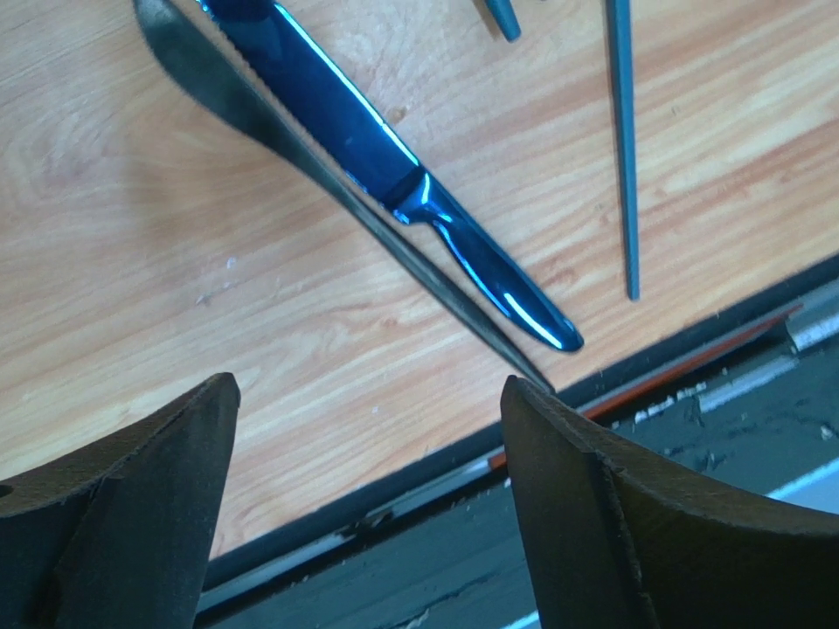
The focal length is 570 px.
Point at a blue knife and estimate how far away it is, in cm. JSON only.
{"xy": [287, 59], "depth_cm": 16.2}
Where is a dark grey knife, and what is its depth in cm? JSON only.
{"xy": [198, 66], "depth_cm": 15.9}
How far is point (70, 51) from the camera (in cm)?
15.1
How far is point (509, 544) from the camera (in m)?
0.30
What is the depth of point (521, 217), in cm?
21.1
